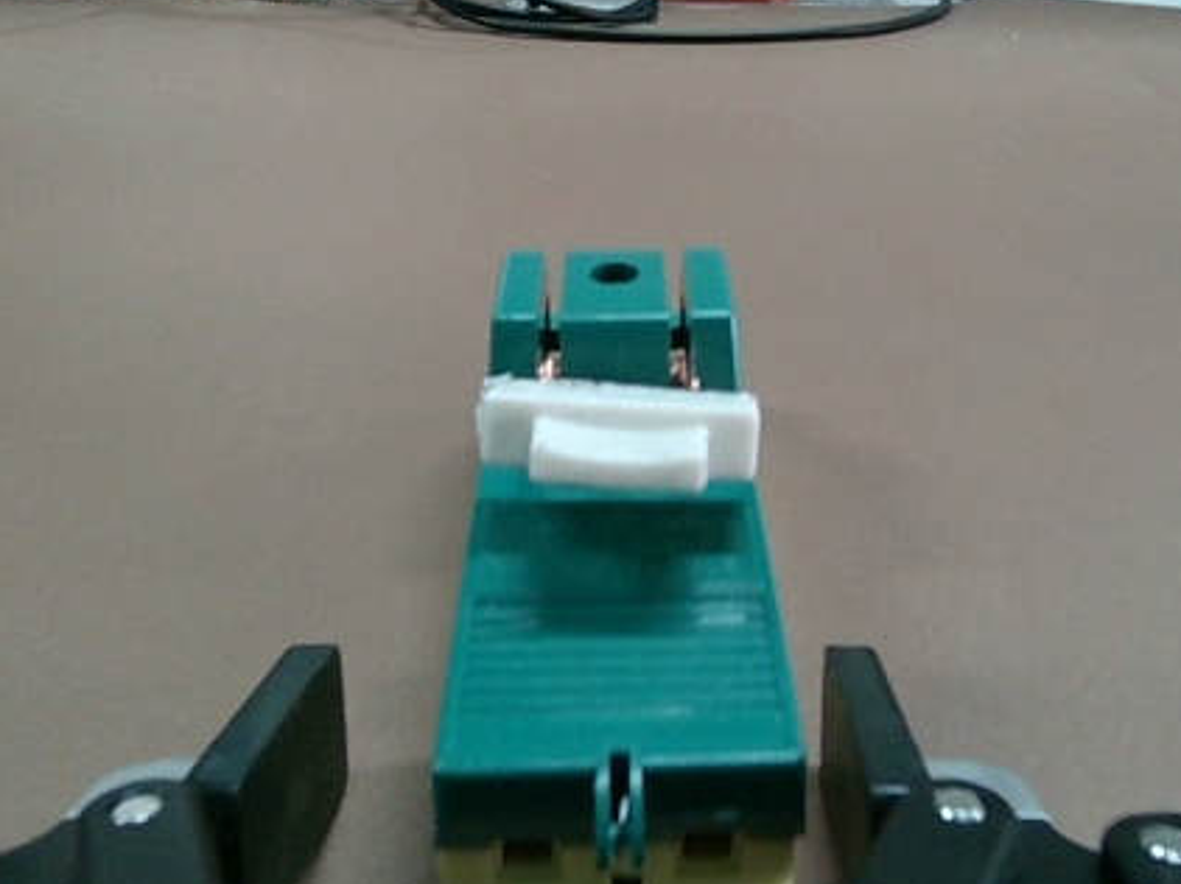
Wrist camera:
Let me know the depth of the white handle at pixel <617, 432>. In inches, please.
Depth: 5.7 inches.

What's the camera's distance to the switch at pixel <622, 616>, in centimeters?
Roughly 14.3 centimeters.

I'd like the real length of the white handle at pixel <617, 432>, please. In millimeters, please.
Best guess, 39 millimeters.

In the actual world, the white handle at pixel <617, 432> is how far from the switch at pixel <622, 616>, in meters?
Around 0.024 meters.

